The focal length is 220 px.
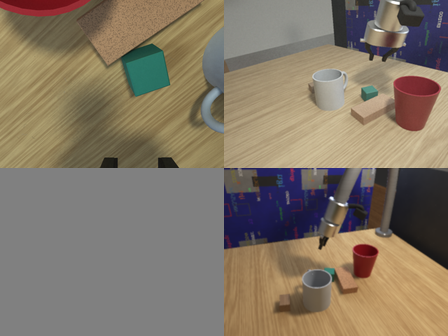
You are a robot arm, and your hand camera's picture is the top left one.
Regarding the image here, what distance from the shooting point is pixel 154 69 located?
20.0cm

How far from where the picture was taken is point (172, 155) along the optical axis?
28.9cm

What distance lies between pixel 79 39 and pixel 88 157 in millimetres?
147

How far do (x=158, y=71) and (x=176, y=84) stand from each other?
5.9cm

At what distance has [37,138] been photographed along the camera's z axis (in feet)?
0.827

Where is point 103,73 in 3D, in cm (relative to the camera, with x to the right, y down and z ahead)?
(-0.9, -1.1, 23.3)

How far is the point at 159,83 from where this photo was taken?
0.675 feet

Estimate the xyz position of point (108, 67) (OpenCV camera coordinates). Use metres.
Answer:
(-0.003, -0.017, 0.231)

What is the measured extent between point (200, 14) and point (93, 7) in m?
0.110

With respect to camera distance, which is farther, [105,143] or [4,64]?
[105,143]

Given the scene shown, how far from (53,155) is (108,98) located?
9.8 centimetres

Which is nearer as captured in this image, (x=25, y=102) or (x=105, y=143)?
(x=25, y=102)

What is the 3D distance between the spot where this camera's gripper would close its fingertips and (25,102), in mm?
144

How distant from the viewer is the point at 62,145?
26.0 cm

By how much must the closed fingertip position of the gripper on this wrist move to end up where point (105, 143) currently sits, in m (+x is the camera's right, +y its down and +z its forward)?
(-0.026, 0.018, 0.119)

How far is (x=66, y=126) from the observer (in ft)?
0.824

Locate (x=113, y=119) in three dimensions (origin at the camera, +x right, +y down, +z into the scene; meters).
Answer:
(0.002, 0.042, 0.256)

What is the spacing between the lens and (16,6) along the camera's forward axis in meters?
0.110

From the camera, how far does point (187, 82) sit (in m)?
0.251

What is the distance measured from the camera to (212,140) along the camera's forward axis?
28.9 cm

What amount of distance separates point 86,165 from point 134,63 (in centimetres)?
15.6

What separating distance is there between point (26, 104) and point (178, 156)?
0.206 metres
